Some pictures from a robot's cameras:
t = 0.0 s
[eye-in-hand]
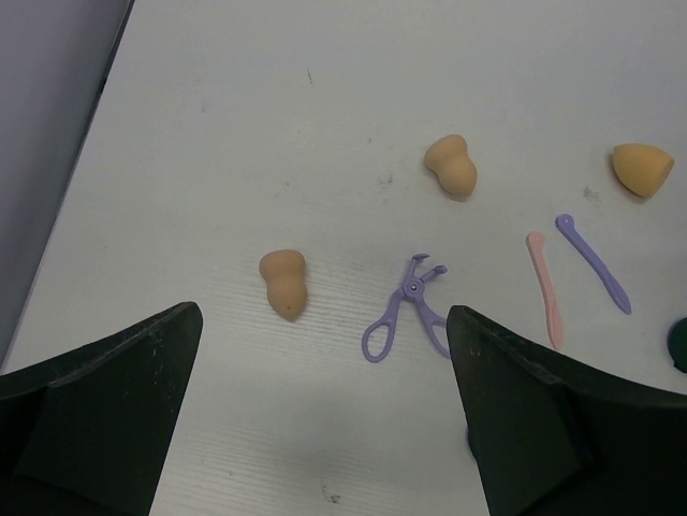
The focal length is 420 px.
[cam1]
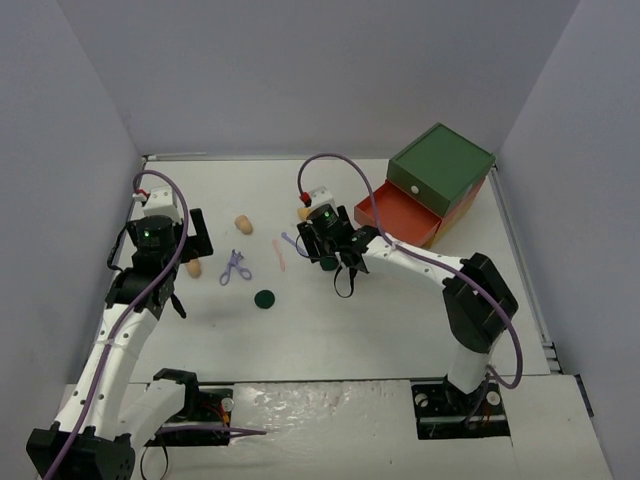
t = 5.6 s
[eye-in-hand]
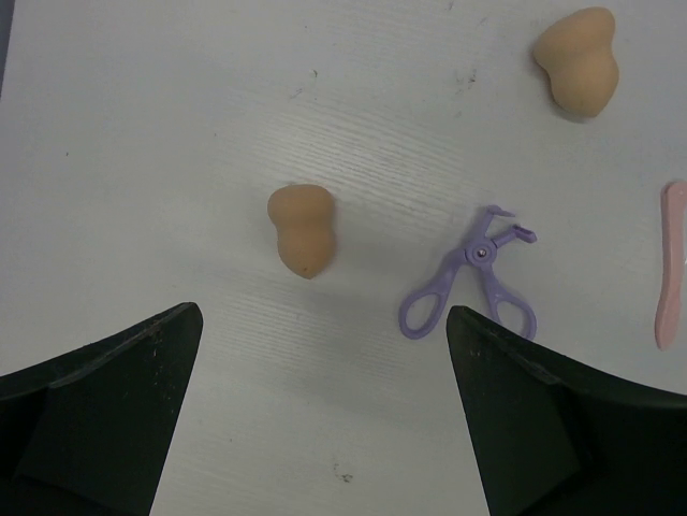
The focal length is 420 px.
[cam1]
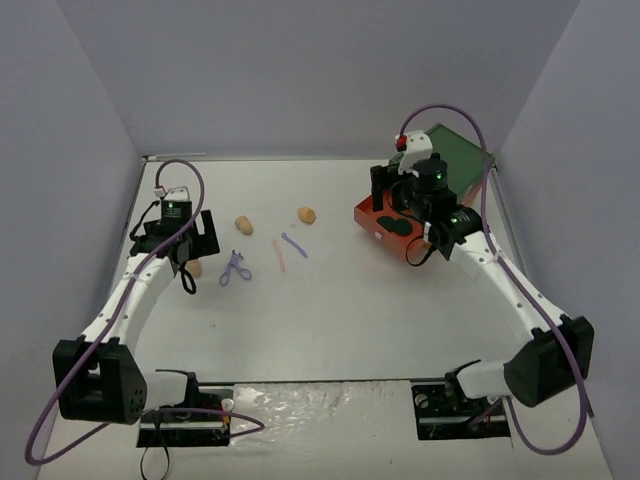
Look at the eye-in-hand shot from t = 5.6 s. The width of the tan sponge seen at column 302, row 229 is 34 mm.
